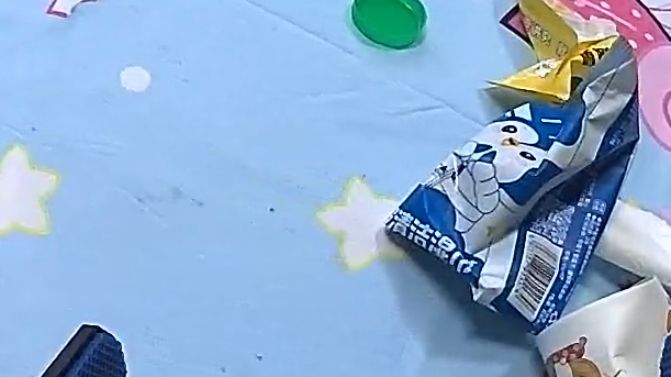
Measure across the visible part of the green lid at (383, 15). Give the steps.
Real size ≈ 4.0 cm
Edges: (349, 6), (426, 26)
Apparent size = √((426 - 349)² + (26 - 6)²) = 80 px
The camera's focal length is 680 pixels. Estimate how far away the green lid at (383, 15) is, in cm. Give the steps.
Distance = focal length × real size / apparent size = 680 × 4.0 / 80 = 34.0 cm
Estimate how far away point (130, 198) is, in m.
0.235
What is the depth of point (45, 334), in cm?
19.5
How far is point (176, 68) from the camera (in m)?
0.276
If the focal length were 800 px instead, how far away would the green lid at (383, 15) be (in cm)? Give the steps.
Distance = focal length × real size / apparent size = 800 × 4.0 / 80 = 40.0 cm
